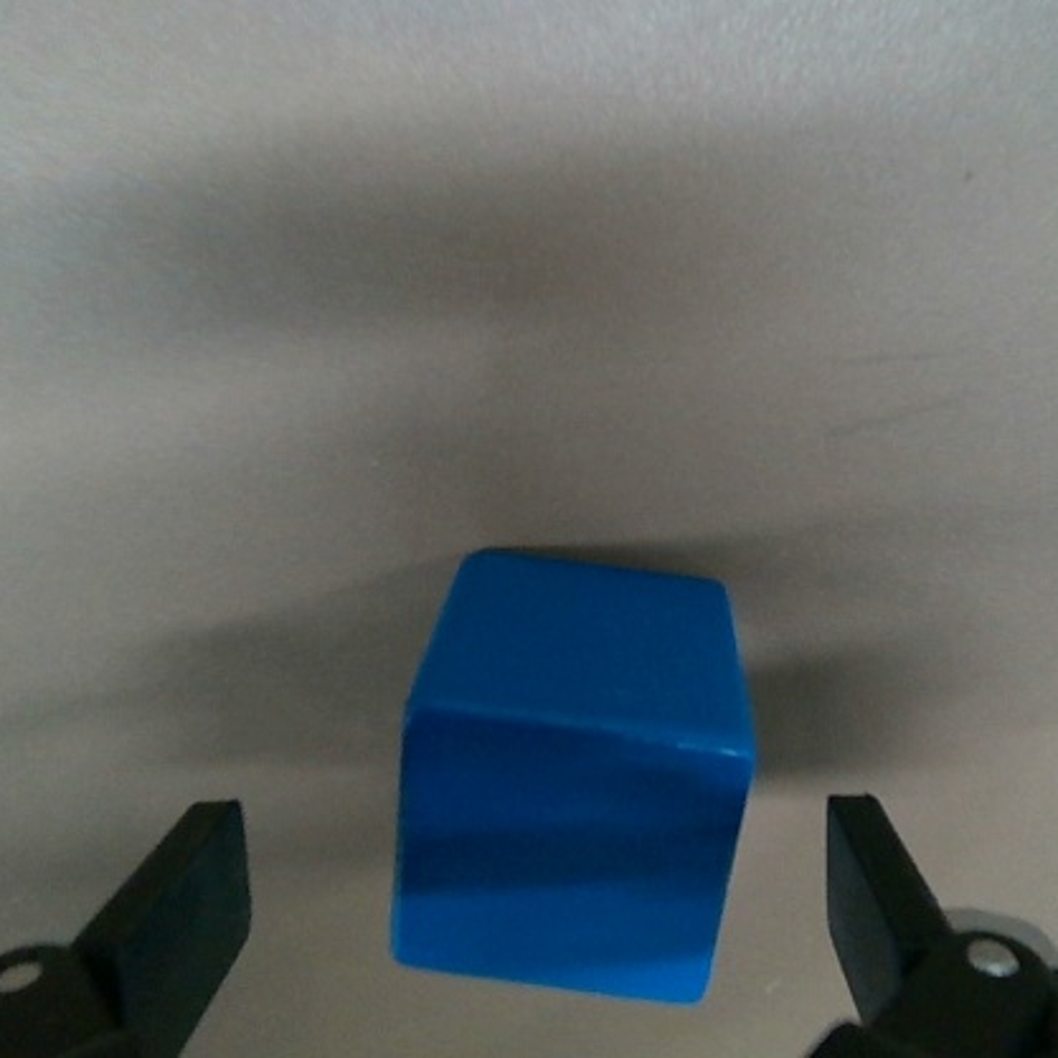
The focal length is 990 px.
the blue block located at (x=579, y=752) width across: 2 in
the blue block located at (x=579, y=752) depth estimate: 6 in
